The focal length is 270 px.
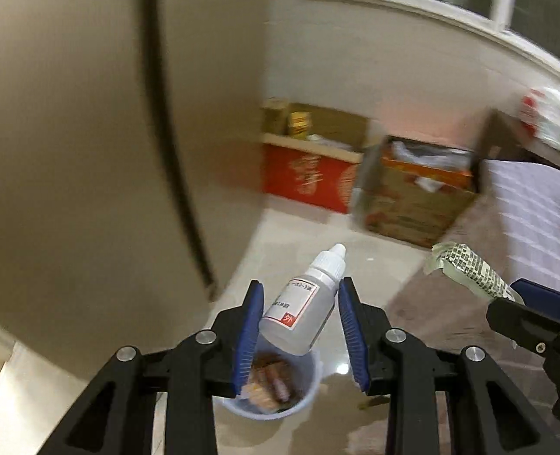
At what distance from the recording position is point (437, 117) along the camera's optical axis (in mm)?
963

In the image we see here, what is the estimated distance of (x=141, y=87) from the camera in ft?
1.169

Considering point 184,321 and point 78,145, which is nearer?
point 78,145

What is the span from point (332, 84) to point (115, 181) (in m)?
1.019

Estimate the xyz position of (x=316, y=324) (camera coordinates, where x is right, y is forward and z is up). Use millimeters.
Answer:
(15, 113, -43)

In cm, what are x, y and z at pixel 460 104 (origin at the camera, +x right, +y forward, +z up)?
(76.1, 87.3, 52.5)

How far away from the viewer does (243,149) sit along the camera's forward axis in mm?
823

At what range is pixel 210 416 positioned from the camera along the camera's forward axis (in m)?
0.056

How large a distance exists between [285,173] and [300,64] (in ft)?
1.667

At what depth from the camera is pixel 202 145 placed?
58.9cm

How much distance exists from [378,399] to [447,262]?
0.739 metres

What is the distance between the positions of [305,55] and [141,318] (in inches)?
45.46

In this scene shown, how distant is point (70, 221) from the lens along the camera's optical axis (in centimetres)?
30.6

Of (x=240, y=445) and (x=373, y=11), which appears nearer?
(x=240, y=445)

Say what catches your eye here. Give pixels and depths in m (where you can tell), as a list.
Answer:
- pale tiled floor (286, 246): 1.128 m
- red box (308, 172): 1.153 m
- small white dropper bottle (305, 305): 0.111 m
- pale blue bin (283, 387): 0.674 m
- window sill (452, 19)
- open cardboard carton (417, 207): 0.986 m

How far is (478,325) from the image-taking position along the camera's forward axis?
0.642 feet

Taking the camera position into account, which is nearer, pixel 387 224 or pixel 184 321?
pixel 184 321

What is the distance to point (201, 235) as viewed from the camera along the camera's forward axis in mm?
697
